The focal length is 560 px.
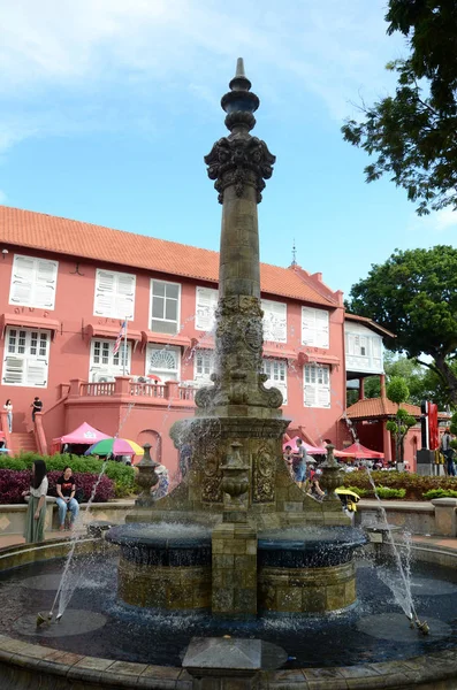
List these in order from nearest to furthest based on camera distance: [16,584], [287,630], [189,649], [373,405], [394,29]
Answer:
[189,649], [287,630], [16,584], [394,29], [373,405]

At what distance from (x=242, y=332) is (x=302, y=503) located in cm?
273

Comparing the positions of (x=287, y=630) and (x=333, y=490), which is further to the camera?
(x=333, y=490)

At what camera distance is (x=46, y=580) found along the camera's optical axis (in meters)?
7.94

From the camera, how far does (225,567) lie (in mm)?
6336

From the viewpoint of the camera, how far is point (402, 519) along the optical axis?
1352 centimetres

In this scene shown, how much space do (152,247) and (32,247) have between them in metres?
8.24

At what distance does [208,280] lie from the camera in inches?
1264

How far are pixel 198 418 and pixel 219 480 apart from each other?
3.06ft

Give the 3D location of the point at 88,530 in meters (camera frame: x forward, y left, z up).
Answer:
(10.55, 2.64, -3.50)

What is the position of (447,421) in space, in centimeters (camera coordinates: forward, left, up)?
(4266, -1663, -582)

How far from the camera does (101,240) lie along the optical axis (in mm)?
31719

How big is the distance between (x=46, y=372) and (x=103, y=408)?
3992 millimetres

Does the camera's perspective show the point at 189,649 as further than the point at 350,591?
No

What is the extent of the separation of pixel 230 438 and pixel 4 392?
69.1 ft

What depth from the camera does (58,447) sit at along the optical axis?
25031 millimetres

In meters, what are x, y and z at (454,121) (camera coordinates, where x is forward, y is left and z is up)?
(9.45, -3.80, 3.77)

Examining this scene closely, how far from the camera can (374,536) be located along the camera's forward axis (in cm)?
1014

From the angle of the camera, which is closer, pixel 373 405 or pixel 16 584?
pixel 16 584

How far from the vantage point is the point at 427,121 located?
33.0 ft

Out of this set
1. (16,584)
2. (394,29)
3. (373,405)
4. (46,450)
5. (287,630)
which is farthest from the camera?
(373,405)

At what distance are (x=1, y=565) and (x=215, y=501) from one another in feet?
11.2

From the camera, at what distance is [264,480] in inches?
311
